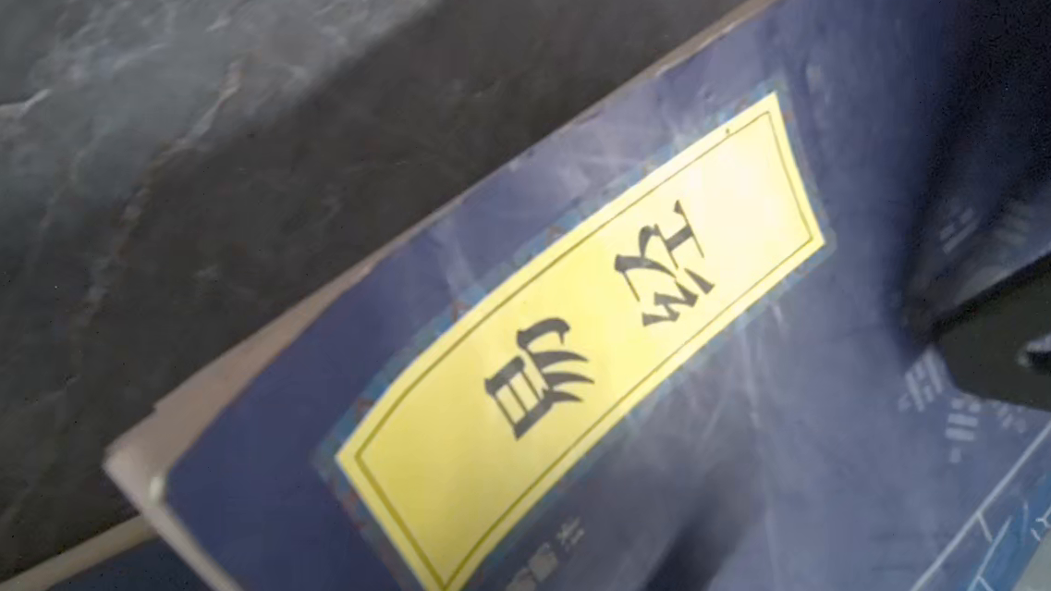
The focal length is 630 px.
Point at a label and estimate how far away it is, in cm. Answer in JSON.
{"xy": [546, 363], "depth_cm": 9.4}
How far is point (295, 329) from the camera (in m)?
0.074
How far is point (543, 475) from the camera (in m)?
0.095
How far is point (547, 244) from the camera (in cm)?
9.2
